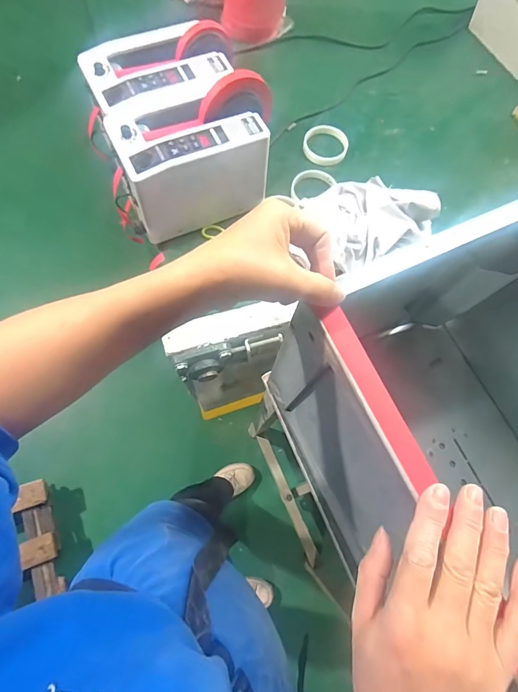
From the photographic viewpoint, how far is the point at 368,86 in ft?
2.533

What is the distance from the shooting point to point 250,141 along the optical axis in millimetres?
531

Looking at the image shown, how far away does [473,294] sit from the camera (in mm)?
430

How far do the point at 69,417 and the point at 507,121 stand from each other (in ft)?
4.597

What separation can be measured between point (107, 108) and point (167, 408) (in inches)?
36.55

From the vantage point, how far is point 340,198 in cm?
61.5

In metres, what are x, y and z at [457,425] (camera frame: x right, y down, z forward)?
(0.297, 0.119, 0.556)

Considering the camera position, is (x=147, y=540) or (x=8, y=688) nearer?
(x=8, y=688)

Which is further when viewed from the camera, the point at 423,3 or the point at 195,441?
the point at 195,441

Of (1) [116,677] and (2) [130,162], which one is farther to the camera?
(2) [130,162]

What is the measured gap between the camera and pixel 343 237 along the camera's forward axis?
1.865 feet

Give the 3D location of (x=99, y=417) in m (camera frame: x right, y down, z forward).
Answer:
(-0.534, 0.239, 1.238)

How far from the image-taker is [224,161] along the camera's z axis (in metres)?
0.541

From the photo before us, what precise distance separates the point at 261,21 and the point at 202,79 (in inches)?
12.38

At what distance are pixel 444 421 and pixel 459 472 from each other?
72mm

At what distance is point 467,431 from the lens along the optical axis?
1.810 ft

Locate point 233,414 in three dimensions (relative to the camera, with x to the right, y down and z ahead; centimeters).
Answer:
(-8.9, 23.2, 126.8)

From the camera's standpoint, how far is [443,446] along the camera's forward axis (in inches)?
21.47

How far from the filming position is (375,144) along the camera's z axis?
725 mm

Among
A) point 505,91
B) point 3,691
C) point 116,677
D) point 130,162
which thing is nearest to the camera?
point 3,691

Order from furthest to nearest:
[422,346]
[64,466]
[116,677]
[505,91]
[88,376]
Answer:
[64,466]
[505,91]
[422,346]
[88,376]
[116,677]

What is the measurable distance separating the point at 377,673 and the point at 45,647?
180 millimetres

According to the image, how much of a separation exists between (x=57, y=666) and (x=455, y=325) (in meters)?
0.608
